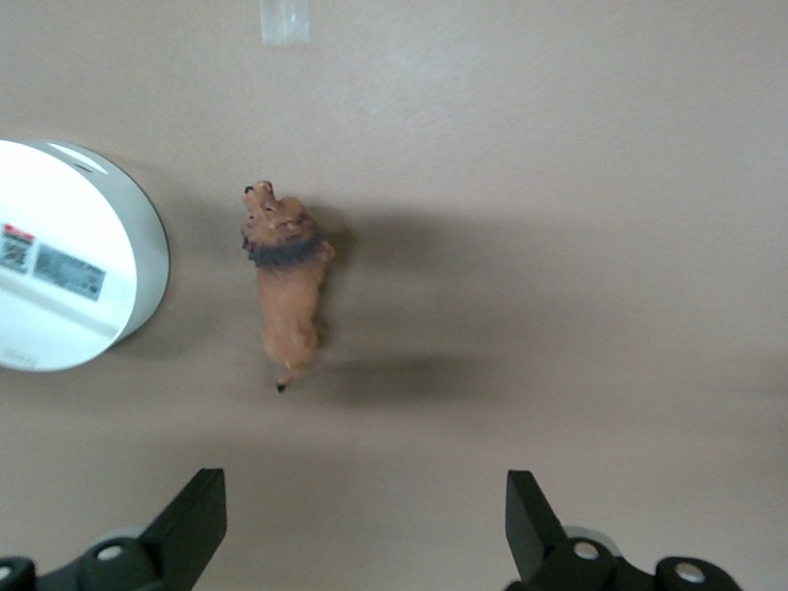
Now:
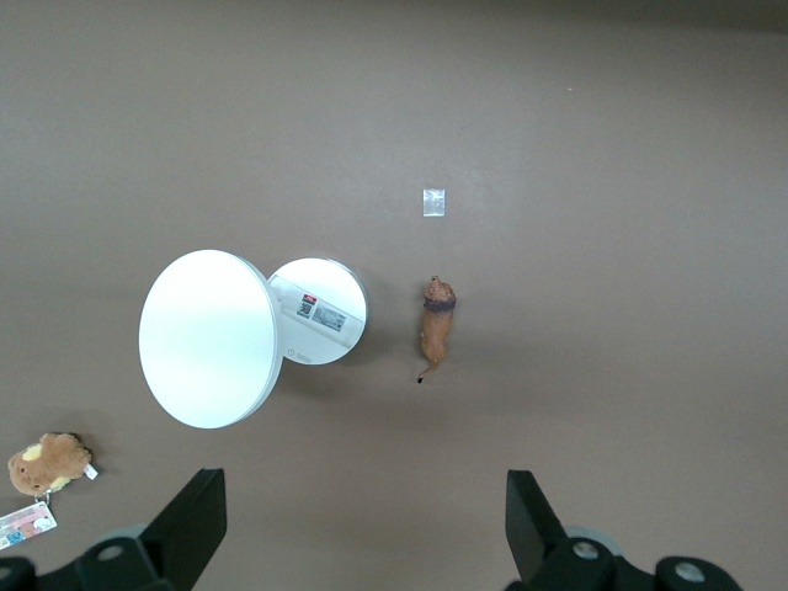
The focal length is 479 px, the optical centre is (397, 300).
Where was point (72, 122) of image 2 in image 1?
out of view
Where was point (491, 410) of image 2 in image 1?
[421, 435]
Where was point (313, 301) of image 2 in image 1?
[27, 237]
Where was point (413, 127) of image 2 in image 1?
out of view
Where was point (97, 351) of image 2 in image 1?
out of view
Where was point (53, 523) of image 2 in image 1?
out of view
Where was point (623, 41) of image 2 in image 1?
out of view
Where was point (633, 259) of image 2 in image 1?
[719, 143]
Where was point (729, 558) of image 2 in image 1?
out of view
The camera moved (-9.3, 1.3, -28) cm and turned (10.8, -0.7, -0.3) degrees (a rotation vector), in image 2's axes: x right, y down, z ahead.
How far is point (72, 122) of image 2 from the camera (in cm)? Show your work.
Match in image 1: out of view, so can't triangulate
Depth by eye ≈ 52.9 cm
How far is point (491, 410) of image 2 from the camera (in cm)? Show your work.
Match in image 1: (421, 435)
Lens distortion: small
With the camera's turn undone = (421, 435) rotated by (-10.8, 0.7, 0.3) degrees = (428, 540)
Disparity in y = 540 − 410 = 130 px
Pixels from centre = 540 − 300 = 240 px
Depth = (focal length × move down − pixels from centre × move ahead) / disparity = (479 × 1.3 − 240 × (-28)) / 130 = (622.7 − (-6720)) / 130 = 7342.7 / 130 = 56.5 cm
